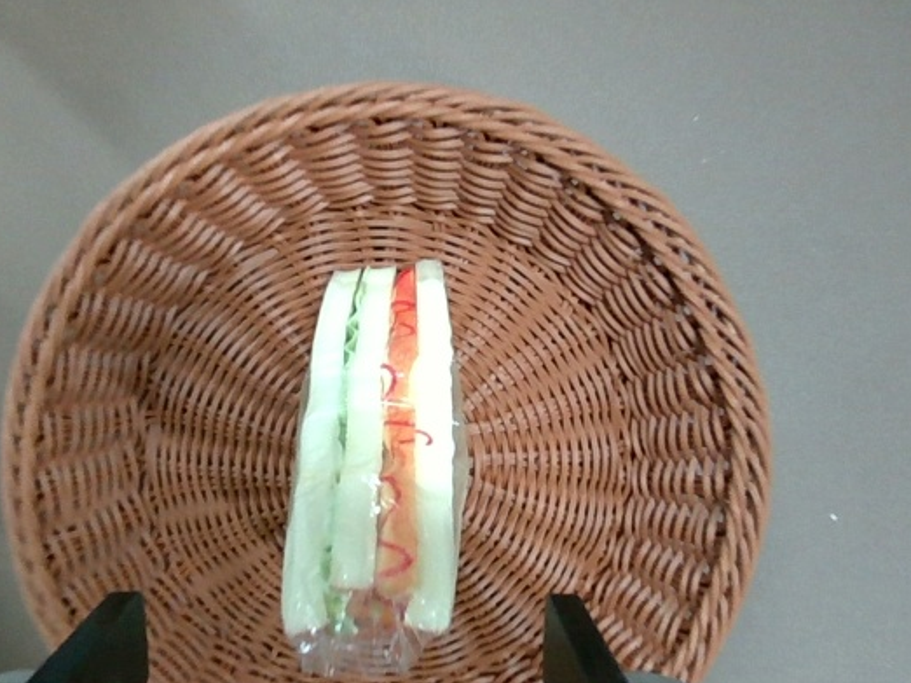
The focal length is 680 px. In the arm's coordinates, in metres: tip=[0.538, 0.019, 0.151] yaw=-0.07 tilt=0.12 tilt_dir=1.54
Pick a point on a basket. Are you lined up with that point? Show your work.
Basket: at (615, 404)
Where the gripper would land: (356, 574)
Gap right in the picture ~ 0.106 m
Gap up in the picture ~ 0.036 m
Picture right, in the arm's axes = (cos(yaw), sin(yaw)) = (cos(-0.07), sin(-0.07)) = (0.998, -0.070)
Picture up, in the arm's axes = (-sin(yaw), cos(yaw)) = (0.070, 0.998)
Move = gap right * picture right + gap up * picture up = 0.106 * (0.998, -0.070) + 0.036 * (0.070, 0.998) = (0.108, 0.029) m
Goal = tip + move = (0.538, 0.019) + (0.108, 0.029) = (0.646, 0.048) m
Length of the move = sqrt(0.108**2 + 0.029**2) = 0.112 m
Lined up (within 0.02 m)? 0.112 >= 0.02, so no
